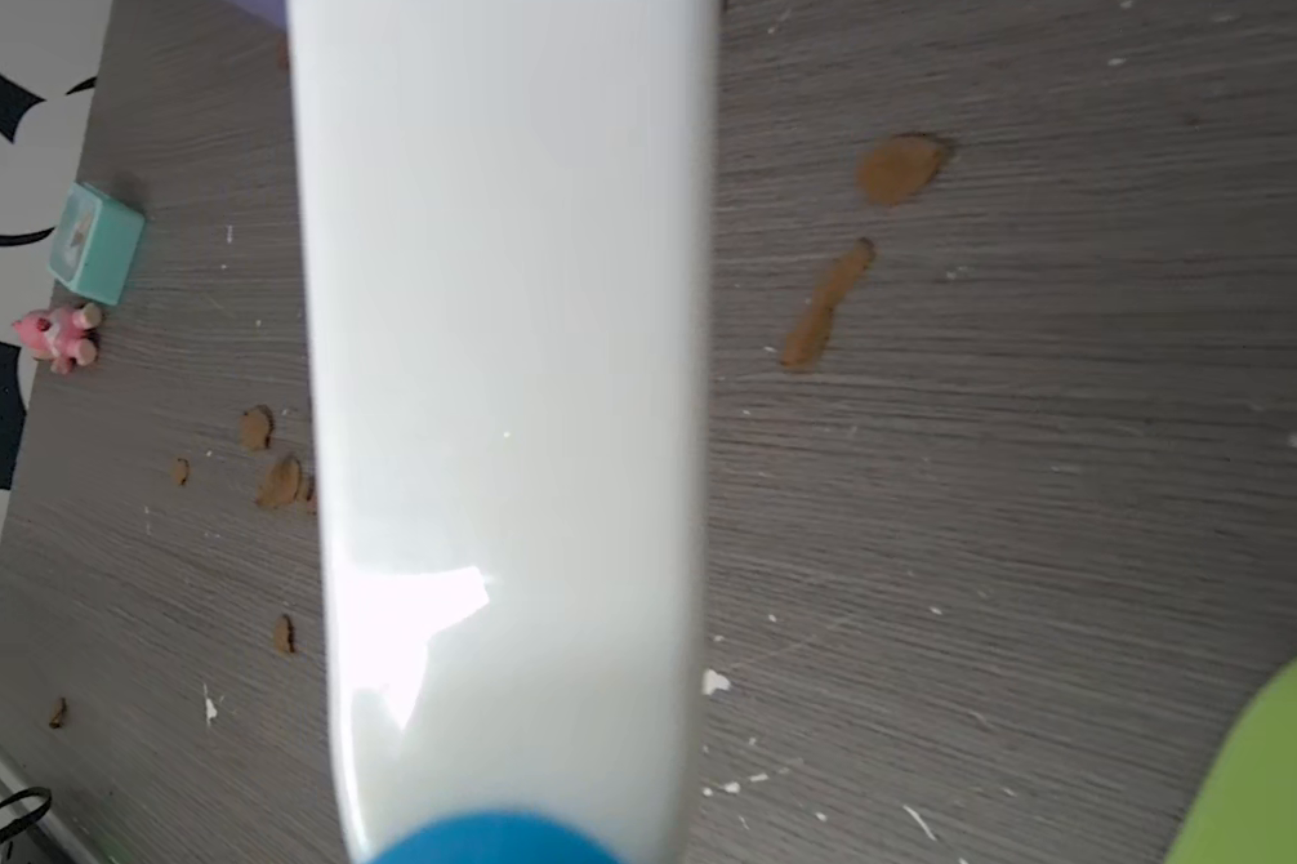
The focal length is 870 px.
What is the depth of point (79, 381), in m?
0.623
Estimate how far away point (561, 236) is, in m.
0.065
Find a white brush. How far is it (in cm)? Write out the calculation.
Pixel: (506, 209)
Opposite edges: (316, 454), (705, 454)
Size in pixels = 705 − 316 = 389 px
Actual size ≈ 3.1 cm
Distance = focal length × actual size / size in pixels = 870 × 3.1 / 389 = 6.9 cm
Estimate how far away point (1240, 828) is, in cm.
17.7
